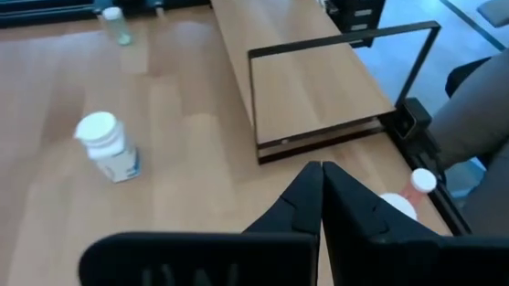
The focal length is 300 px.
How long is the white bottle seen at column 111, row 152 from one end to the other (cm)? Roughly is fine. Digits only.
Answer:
9
